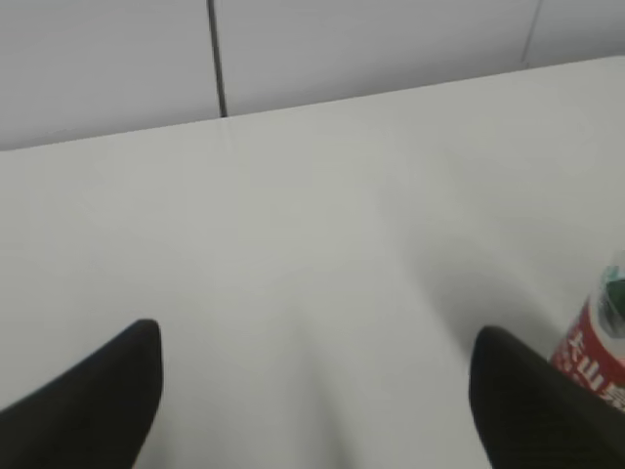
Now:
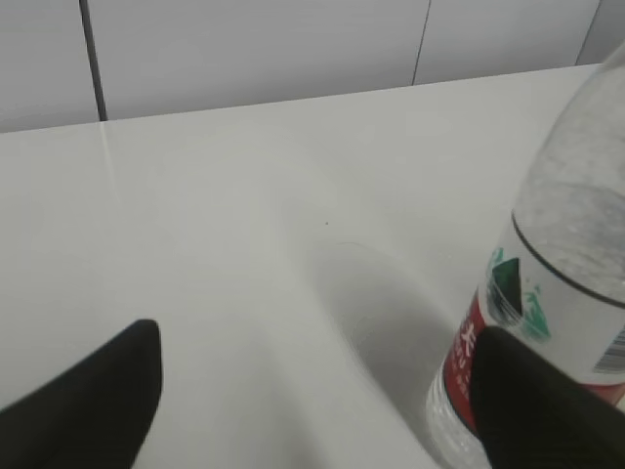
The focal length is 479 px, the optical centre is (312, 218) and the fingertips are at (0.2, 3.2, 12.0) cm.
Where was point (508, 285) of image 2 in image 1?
[622, 302]
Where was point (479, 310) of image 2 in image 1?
[589, 320]
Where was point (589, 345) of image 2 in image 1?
out of view
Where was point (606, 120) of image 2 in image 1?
out of view
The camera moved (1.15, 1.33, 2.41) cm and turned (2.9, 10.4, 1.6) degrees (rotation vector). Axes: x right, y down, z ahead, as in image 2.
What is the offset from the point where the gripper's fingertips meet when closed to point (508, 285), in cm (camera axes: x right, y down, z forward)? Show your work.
In image 1: (622, 302)
Lens distortion: small
Corrected for the turn = (622, 302) rotated by (-2.9, -10.4, -1.6) degrees = (515, 311)
Parallax in y = 311 − 285 = 26 px
Pixels from centre = 311 − 218 = 93 px
Depth = (focal length × move down − pixels from centre × move ahead) ÷ parallax = (479 × 1.33 − 93 × 2.41) ÷ 26 = (637.07 − 224.13) ÷ 26 = 412.94 ÷ 26 = 15.9 cm
Right of the camera = (x − centre x) × depth ÷ focal length = (508 − 312) × 15.9 ÷ 479 = 6.5 cm
Down from the camera = (y − centre y) × depth ÷ focal length = (285 − 218) × 15.9 ÷ 479 = 2.2 cm
From the fingertips = (right, down, depth) − fingertips = (6.5, 2.2, 15.9) − (0.2, 3.2, 12.0) = (6.3, -1.0, 3.9) cm
Would the fingertips close on that exact spot? no
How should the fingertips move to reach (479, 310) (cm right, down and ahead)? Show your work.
In image 1: (589, 320)
Lens distortion: small
Corrected for the turn = (589, 320) rotated by (-2.9, -10.4, -1.6) degrees = (488, 330)
Parallax in y = 330 − 310 = 20 px
Pixels from centre = 330 − 218 = 112 px
Depth = (focal length × move down − pixels from centre × move ahead) ÷ parallax = (479 × 1.33 − 112 × 2.41) ÷ 20 = (637.07 − 269.92) ÷ 20 = 367.15 ÷ 20 = 18.4 cm
Right of the camera = (x − centre x) × depth ÷ focal length = (479 − 312) × 18.4 ÷ 479 = 6.4 cm
Down from the camera = (y − centre y) × depth ÷ focal length = (310 − 218) × 18.4 ÷ 479 = 3.5 cm
From the fingertips = (right, down, depth) − fingertips = (6.4, 3.5, 18.4) − (0.2, 3.2, 12.0) = (6.2, 0.3, 6.4) cm
Would the fingertips close on that exact spot? no
